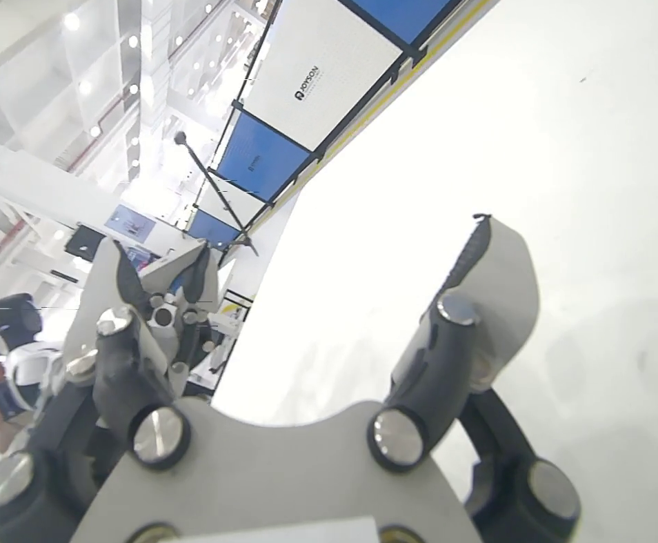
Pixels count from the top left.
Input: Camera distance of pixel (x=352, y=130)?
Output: Approx. 267.1 centimeters
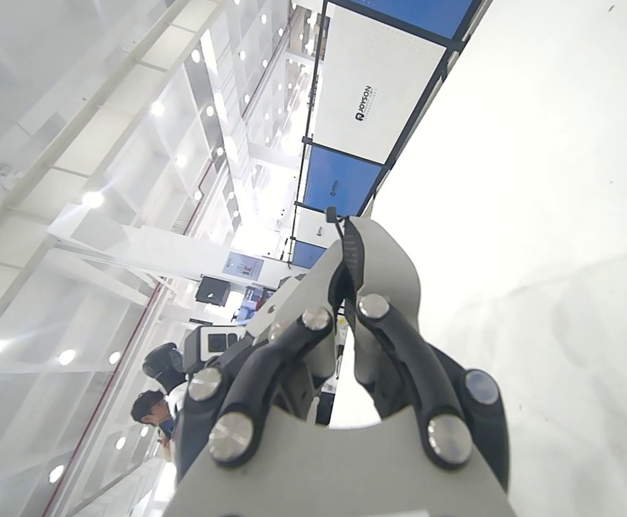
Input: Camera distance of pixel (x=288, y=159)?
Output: Approx. 749.2 centimeters
